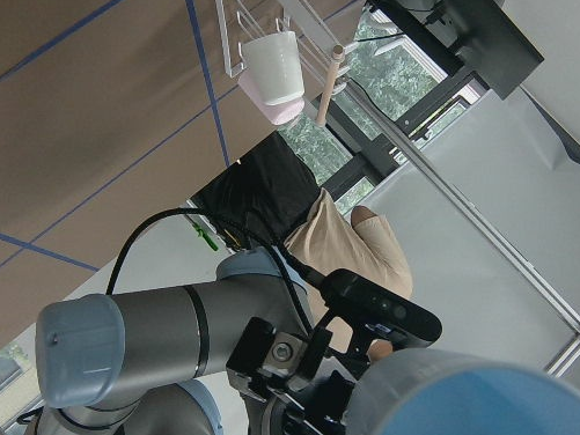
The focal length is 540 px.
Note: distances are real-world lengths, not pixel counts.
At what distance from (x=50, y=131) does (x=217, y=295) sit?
38.0 centimetres

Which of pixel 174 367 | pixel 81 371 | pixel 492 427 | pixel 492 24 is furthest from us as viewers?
pixel 492 24

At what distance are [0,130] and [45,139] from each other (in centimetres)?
7.9

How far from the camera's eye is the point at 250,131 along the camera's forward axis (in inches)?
49.76

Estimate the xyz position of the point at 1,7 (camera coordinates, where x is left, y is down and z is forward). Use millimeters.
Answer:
(256, -187, 482)

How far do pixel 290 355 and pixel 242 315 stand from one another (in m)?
0.165

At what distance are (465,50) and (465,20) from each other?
0.160 meters

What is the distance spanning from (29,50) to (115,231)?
64.8 centimetres

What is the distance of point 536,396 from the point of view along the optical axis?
24.9 centimetres

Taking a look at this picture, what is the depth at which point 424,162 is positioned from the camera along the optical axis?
137.4 cm

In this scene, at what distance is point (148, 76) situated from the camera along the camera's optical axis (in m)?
0.751

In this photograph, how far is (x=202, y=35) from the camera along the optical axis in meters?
0.758

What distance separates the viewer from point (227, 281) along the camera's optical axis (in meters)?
0.472

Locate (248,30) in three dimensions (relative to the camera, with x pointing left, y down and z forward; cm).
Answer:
(6.5, -29.2, 83.5)

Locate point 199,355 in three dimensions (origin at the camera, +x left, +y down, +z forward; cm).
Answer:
(7.1, 11.0, 43.6)

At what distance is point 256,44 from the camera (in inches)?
26.93

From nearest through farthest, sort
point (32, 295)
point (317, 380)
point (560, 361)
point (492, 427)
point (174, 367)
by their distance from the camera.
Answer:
point (492, 427) < point (317, 380) < point (174, 367) < point (32, 295) < point (560, 361)

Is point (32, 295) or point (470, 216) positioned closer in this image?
point (32, 295)

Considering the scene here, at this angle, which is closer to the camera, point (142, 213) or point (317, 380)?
point (317, 380)

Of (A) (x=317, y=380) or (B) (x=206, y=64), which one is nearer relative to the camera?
(A) (x=317, y=380)

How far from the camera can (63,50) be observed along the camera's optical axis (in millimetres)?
583

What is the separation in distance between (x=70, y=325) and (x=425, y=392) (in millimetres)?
260

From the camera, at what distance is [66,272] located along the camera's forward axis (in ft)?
3.767
